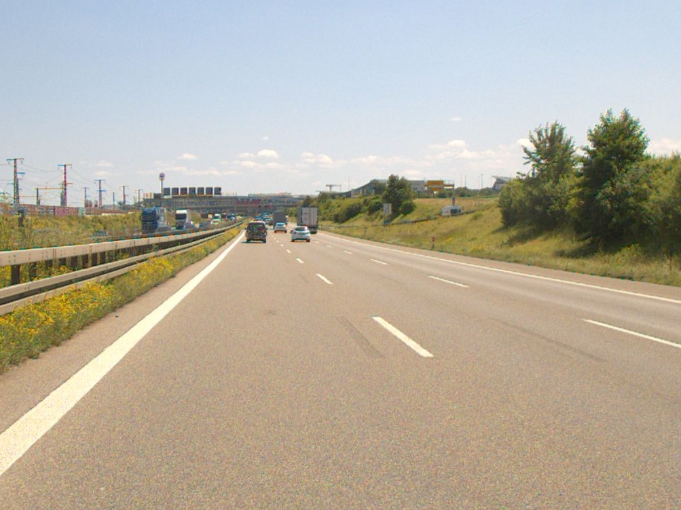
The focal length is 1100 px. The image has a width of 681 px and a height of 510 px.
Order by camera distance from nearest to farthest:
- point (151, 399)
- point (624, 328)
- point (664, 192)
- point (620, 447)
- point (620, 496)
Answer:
point (620, 496)
point (620, 447)
point (151, 399)
point (624, 328)
point (664, 192)

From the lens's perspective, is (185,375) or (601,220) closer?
(185,375)

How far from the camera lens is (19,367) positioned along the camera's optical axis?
38.1 ft

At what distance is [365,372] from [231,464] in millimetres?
4746

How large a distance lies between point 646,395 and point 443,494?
4597 millimetres

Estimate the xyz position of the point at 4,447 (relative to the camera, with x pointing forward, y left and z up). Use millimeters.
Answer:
(7404, 2292, -1253)

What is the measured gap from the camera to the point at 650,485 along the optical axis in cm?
670

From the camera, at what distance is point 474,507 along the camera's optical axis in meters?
6.12

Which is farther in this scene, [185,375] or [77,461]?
[185,375]

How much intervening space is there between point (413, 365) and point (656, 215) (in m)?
45.4

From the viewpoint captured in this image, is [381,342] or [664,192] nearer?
[381,342]

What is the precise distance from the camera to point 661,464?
7.37m

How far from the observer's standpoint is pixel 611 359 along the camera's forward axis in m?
13.2

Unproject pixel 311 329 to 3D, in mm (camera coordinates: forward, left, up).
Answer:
(16345, 433, -1064)

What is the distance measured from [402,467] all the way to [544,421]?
85.7 inches

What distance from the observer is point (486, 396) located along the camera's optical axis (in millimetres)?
10211

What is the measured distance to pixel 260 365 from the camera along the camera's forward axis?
12155mm

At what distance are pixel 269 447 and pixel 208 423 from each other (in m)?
1.06

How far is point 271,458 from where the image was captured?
7.33 m

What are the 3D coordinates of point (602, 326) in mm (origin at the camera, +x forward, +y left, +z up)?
(17701, -4153, -1077)

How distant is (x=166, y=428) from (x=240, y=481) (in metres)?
1.81

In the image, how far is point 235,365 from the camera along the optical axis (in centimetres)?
1207

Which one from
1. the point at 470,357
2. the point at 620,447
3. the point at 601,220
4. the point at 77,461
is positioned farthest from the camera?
the point at 601,220
